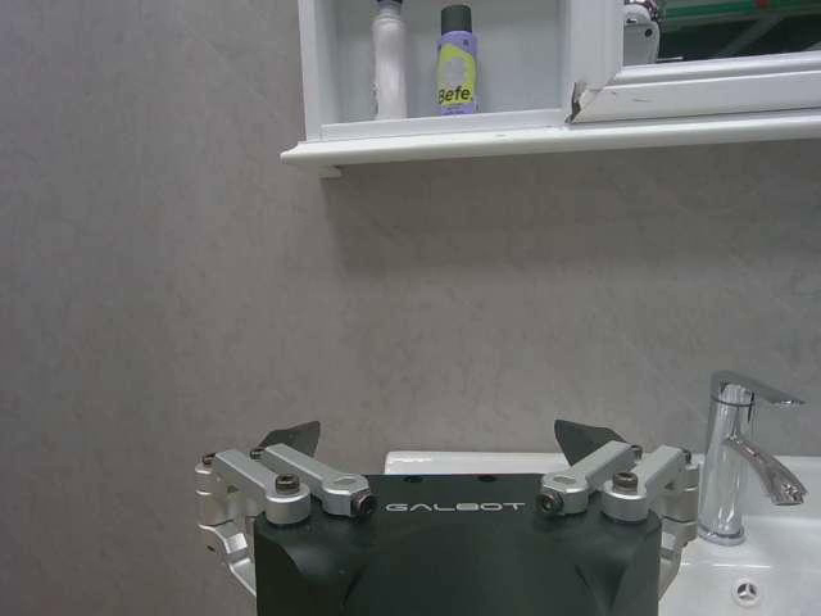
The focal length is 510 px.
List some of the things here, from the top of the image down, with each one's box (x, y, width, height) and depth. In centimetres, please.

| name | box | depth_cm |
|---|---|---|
| white bottle | [372, 0, 36, 119] | 55.4 |
| purple bottle | [437, 5, 41, 111] | 54.2 |
| chrome faucet | [698, 371, 109, 174] | 53.6 |
| white sink | [385, 452, 436, 164] | 52.5 |

